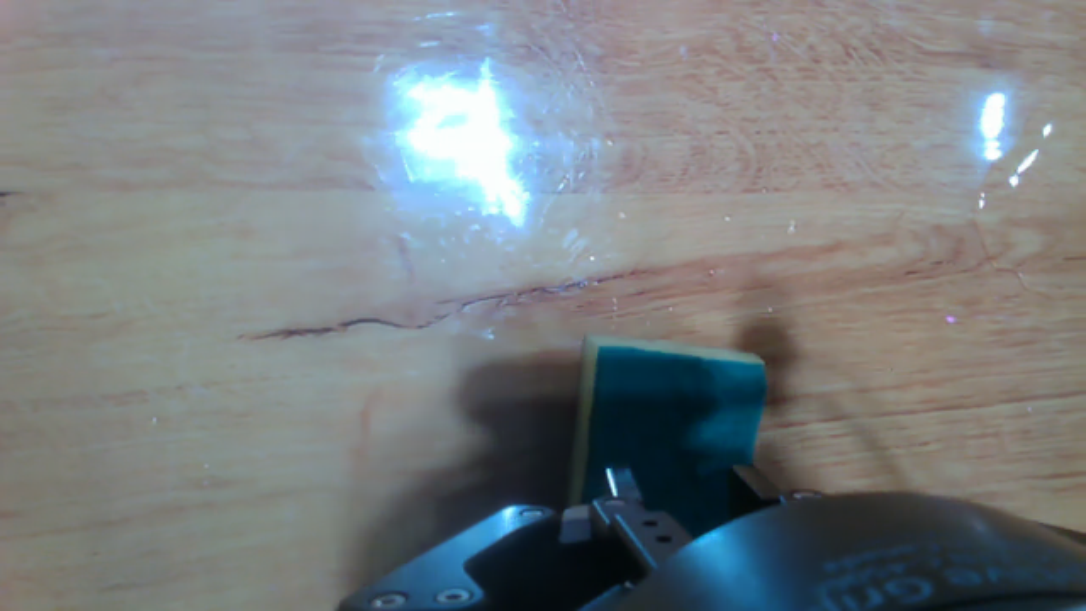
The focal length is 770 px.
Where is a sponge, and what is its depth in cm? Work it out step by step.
Pixel: (672, 396)
Endpoints: (577, 423), (751, 448)
Span in the image = √((751 - 577)² + (448 - 423)²) = 176 px
True span ≈ 6.9 cm
Depth = focal length · true span / span in the image = 770 · 6.9 / 176 = 30.2 cm
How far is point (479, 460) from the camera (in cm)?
32.5
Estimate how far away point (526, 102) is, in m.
0.31
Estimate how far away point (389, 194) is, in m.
0.31
